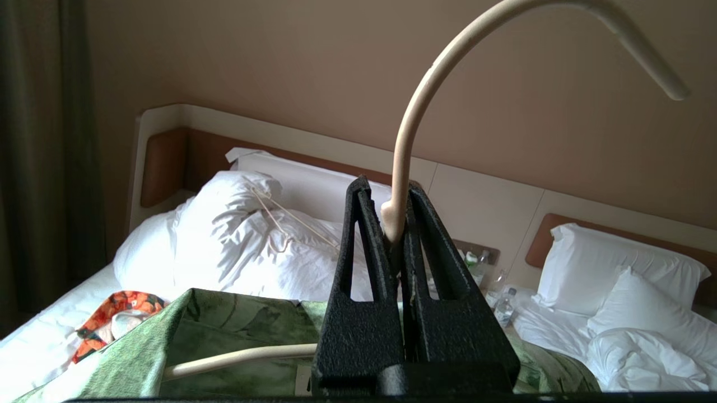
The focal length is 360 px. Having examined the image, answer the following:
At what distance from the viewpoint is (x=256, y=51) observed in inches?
62.32

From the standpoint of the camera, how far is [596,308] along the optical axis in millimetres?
1723

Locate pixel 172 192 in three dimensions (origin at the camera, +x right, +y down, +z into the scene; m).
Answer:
(-0.822, -0.044, 1.585)

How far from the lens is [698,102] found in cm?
155.6

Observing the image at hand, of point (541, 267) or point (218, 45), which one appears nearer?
point (218, 45)

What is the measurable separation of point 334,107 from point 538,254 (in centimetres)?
126.9

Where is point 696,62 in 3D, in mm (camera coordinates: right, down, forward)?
(1421, -588, 1501)

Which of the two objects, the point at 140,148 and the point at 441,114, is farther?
the point at 441,114

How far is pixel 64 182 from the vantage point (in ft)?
5.599

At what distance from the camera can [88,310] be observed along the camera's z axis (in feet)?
3.523

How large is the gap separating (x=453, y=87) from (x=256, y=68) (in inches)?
34.71

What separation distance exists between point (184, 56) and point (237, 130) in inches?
17.01

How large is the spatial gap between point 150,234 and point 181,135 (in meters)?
0.544

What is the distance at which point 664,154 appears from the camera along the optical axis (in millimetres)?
1645

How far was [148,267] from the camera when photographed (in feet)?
3.689

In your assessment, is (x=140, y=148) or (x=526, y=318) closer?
(x=140, y=148)

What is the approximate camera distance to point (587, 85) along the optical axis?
5.124 ft

